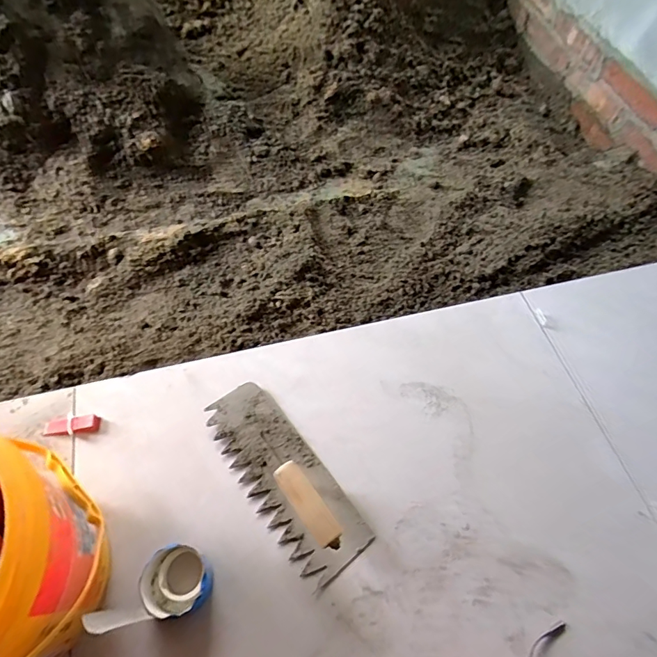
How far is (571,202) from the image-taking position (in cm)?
99.4

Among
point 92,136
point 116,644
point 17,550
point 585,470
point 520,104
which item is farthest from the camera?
point 520,104

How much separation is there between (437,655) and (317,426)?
306 millimetres

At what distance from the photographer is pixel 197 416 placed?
638 mm

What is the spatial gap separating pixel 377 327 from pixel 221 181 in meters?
0.560

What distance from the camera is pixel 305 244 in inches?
32.52

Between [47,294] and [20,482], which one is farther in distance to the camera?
[47,294]

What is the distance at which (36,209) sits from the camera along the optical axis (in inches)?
37.20

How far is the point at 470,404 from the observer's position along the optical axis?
673mm

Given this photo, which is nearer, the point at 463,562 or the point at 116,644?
the point at 116,644

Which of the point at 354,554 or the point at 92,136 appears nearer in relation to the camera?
the point at 354,554

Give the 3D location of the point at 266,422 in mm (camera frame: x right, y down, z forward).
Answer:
(-89, 137, 632)

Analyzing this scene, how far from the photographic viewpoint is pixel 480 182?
0.963 m

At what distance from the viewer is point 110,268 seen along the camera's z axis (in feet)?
2.798

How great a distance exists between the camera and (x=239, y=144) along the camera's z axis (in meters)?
1.051

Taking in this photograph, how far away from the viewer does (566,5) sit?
3.481 feet

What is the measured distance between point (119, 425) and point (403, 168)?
2.843 feet

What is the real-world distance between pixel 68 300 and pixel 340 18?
91.4cm

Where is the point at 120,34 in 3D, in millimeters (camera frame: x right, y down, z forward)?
(-447, -630, 934)

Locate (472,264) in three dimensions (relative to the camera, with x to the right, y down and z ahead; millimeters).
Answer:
(279, -124, 842)

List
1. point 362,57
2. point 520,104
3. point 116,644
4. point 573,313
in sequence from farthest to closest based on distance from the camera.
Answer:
1. point 520,104
2. point 362,57
3. point 573,313
4. point 116,644

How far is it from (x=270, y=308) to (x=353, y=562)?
395mm

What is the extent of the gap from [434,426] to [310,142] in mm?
775
